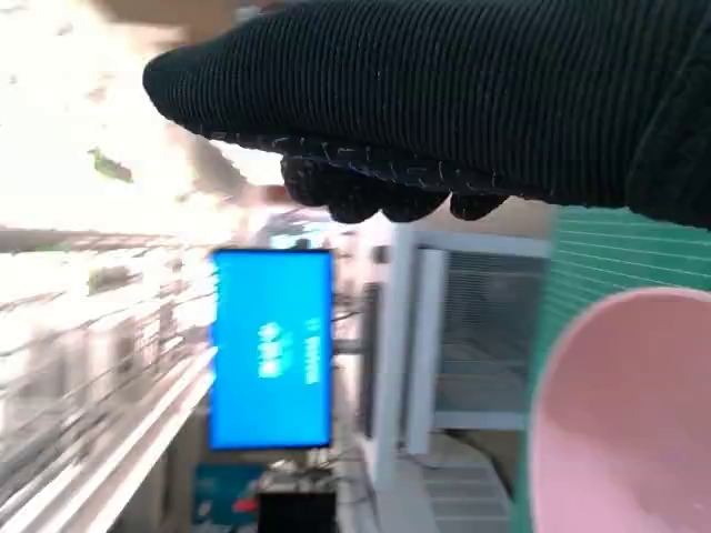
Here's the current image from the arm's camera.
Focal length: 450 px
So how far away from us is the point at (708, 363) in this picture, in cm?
17.3 cm.
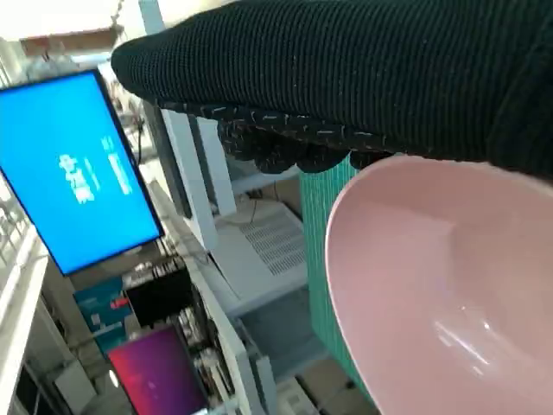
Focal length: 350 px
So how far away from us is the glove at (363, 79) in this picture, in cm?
6.2 cm.
